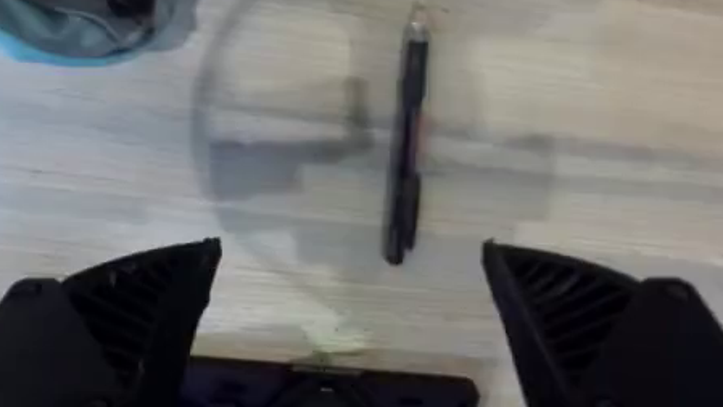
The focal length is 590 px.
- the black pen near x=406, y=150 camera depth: 326 millimeters
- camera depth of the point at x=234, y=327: 359 millimeters
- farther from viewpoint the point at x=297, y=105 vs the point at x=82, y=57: the point at x=297, y=105
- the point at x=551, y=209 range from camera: 357 millimeters
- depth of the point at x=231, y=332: 359 millimeters
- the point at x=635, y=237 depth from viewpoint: 369 millimeters
